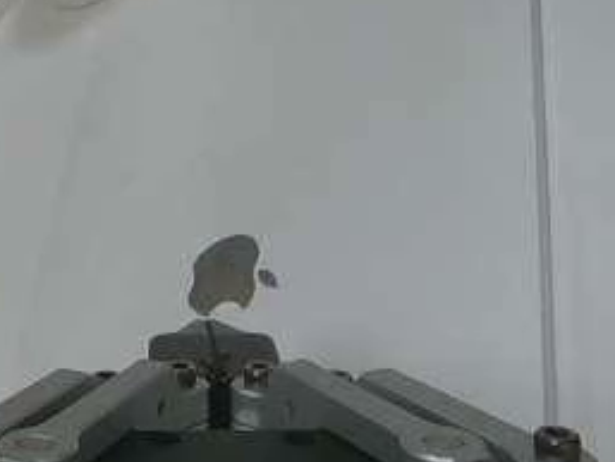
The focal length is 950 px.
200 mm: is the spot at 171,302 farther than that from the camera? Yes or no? Yes
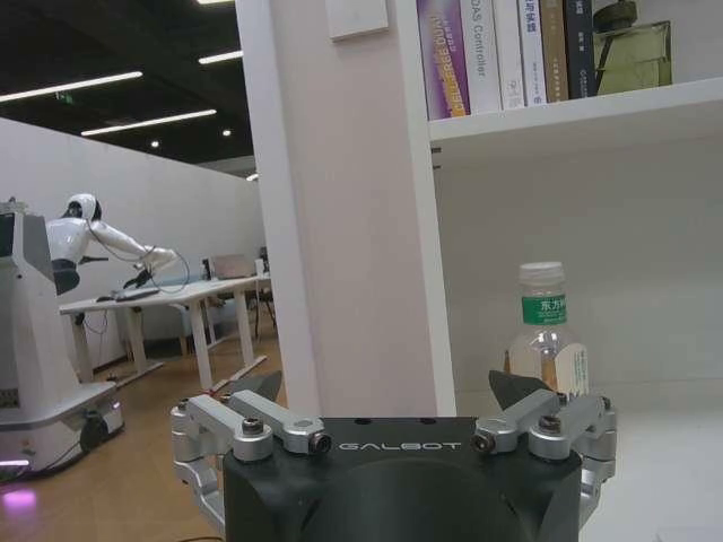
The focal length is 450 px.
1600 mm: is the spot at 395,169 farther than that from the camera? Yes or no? No
